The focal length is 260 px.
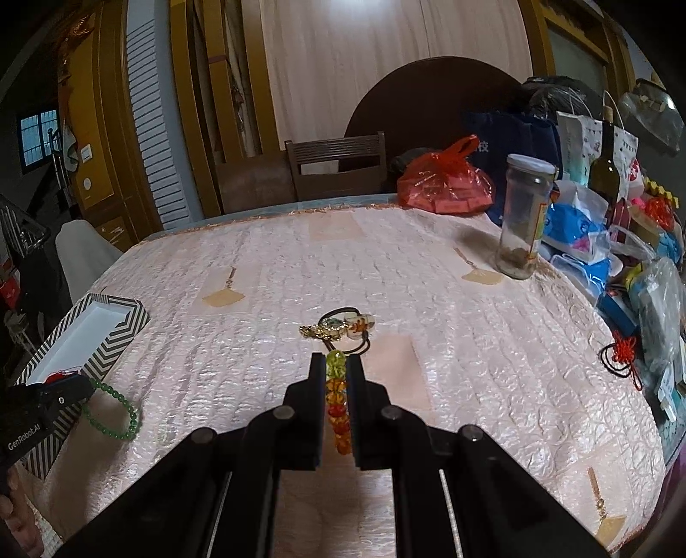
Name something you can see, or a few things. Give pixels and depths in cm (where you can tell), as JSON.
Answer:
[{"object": "red plastic bag", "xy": [445, 183], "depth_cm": 49.2}, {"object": "glass jar", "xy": [525, 217]}, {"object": "black cord", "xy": [621, 354]}, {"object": "multicoloured bead bracelet", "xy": [337, 401]}, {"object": "bottle", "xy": [604, 172]}]

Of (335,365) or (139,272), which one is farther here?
(139,272)

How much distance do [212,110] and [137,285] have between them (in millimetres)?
992

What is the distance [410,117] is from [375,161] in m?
0.29

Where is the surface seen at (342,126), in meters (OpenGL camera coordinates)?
(0.056, 0.780, -1.051)

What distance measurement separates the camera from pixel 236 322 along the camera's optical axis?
1.059ft

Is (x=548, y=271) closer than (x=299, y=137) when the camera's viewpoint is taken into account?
Yes

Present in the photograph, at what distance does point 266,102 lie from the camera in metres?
0.87

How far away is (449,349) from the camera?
248 mm

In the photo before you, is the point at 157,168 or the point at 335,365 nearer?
the point at 335,365

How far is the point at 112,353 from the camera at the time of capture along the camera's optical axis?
27.0 cm

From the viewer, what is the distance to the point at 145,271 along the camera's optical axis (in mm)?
493

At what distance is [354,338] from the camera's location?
0.914 ft

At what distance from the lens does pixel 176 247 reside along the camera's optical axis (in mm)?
574

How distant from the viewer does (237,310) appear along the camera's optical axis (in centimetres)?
34.4

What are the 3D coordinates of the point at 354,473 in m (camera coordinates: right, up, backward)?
(0.018, -0.136, -0.165)

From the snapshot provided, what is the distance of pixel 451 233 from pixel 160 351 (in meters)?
0.52

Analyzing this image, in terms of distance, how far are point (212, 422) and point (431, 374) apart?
0.21 m
